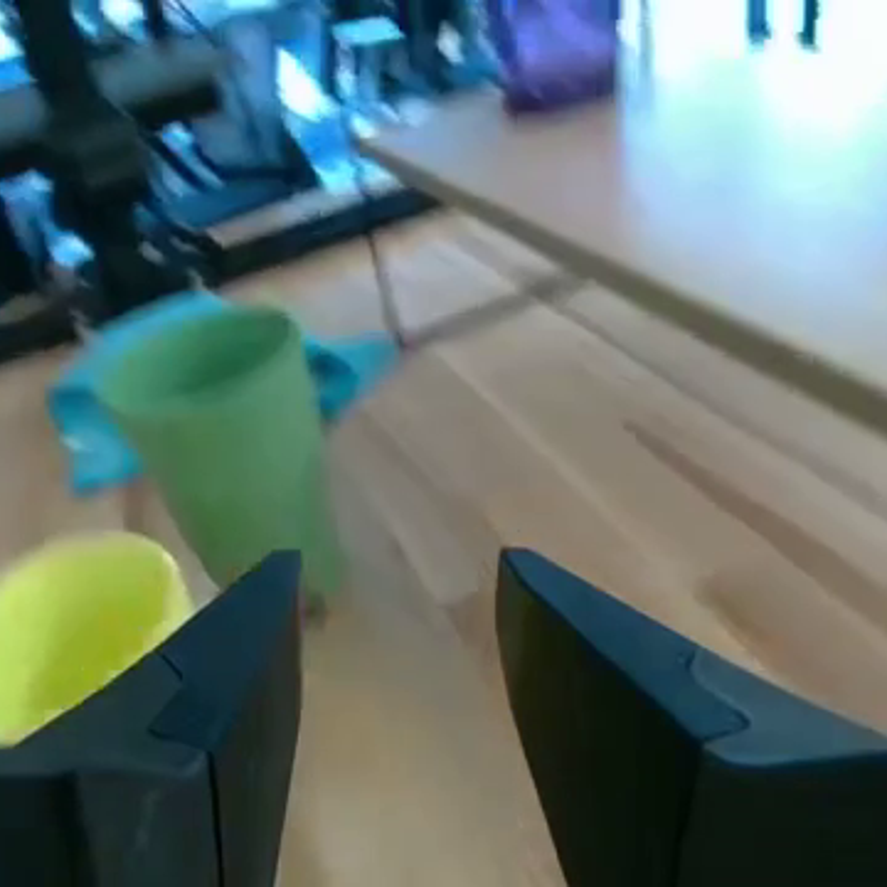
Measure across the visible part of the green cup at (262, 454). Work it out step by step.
Actual size ~ 7.1 cm
Edges: (156, 479), (324, 441)
Size in pixels = sqrt((324 - 156)**2 + (479 - 441)**2) = 172 px
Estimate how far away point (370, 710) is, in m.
0.315
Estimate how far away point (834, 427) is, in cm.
38.6
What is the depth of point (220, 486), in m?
0.316
